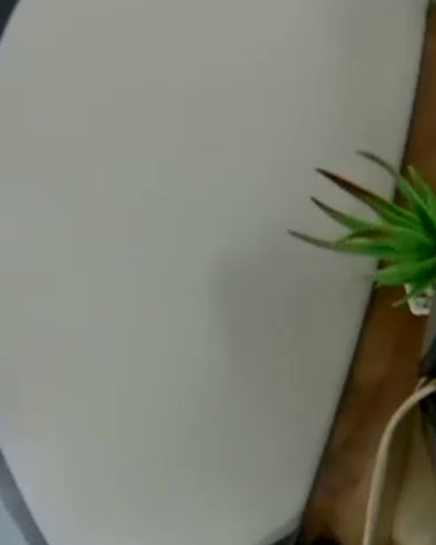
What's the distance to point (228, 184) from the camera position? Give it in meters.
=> 0.145
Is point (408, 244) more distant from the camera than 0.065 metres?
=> Yes
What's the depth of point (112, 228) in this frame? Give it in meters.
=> 0.126
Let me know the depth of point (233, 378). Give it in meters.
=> 0.160
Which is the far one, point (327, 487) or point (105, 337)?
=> point (327, 487)
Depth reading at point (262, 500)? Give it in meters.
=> 0.187
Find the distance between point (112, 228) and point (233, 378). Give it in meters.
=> 0.107
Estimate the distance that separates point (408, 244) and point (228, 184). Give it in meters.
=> 0.092
